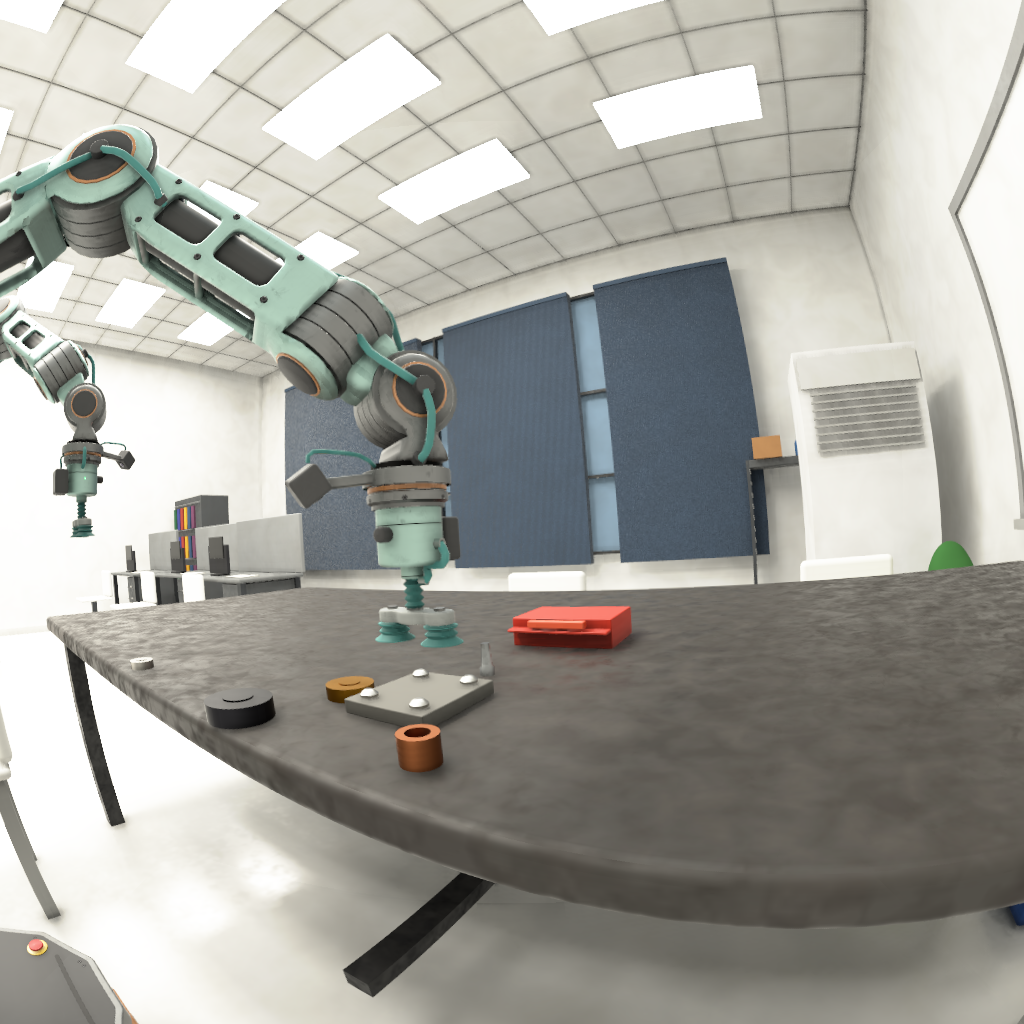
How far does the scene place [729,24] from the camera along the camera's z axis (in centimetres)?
181.0

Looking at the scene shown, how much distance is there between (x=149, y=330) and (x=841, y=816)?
24.996ft

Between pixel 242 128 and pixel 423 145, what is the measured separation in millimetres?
1409

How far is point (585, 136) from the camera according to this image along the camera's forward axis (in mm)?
3085

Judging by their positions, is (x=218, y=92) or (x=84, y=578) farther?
(x=84, y=578)

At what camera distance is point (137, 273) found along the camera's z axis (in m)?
3.876

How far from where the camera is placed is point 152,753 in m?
1.744

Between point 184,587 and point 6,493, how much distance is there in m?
3.891

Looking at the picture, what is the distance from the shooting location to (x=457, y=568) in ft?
18.958

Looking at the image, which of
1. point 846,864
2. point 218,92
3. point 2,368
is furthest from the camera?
point 2,368

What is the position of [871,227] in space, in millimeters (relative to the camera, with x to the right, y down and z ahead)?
(3241, -2565, 3148)

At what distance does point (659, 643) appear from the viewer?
2.528ft

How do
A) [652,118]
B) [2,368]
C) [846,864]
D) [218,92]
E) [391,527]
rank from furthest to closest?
[2,368] → [652,118] → [218,92] → [391,527] → [846,864]

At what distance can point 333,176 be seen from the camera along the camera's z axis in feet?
10.793

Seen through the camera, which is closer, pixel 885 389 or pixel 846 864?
pixel 846 864

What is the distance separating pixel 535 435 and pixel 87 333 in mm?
6233

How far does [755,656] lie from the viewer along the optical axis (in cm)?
61.9

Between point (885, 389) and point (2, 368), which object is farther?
point (2, 368)

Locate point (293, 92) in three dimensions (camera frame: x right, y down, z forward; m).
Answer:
(-1.467, -2.817, 2.276)

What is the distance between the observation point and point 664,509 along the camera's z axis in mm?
4414

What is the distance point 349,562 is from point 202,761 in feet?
15.394

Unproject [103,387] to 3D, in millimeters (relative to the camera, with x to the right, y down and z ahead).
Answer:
(-5790, -1765, 5243)

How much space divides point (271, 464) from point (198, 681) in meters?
7.930
